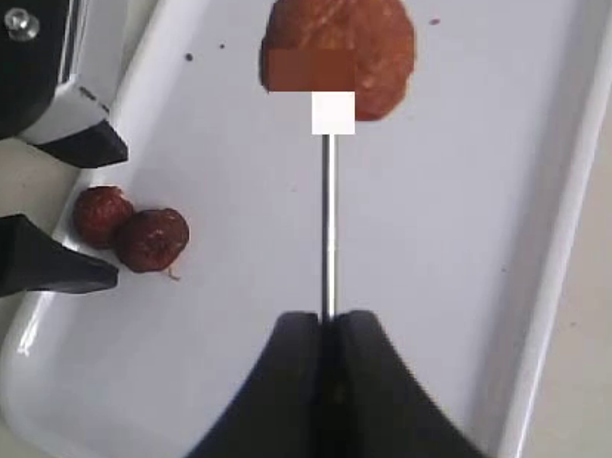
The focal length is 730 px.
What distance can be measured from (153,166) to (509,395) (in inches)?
6.60

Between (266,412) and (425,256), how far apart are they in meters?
0.183

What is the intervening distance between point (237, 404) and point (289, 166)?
20.5 cm

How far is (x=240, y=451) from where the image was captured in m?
0.080

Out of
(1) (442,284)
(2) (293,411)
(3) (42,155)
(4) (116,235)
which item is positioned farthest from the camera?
(3) (42,155)

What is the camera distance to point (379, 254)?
0.882 ft

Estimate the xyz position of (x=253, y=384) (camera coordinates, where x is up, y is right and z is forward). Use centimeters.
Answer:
(-2.0, -0.7, 9.5)

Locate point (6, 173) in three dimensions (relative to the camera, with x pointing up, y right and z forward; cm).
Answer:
(2.5, -13.5, 33.4)

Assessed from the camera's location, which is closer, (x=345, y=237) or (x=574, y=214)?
(x=574, y=214)

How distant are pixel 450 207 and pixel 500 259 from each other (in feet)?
0.085

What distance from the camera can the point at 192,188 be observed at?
0.301 meters

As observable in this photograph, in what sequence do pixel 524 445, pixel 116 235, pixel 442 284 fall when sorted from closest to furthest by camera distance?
pixel 524 445, pixel 442 284, pixel 116 235

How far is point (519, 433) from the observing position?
23.8cm

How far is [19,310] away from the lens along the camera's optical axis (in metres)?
0.303

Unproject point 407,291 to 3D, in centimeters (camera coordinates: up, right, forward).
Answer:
(-2.2, 3.6, 26.2)

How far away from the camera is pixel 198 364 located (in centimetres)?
27.8

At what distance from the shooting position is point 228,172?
0.977 feet

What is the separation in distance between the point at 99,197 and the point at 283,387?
216 mm

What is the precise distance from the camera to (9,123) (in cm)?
15.6

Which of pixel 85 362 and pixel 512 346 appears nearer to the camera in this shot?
pixel 512 346

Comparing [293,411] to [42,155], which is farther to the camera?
[42,155]

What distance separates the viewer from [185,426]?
273mm

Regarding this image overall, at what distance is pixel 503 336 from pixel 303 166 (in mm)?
99
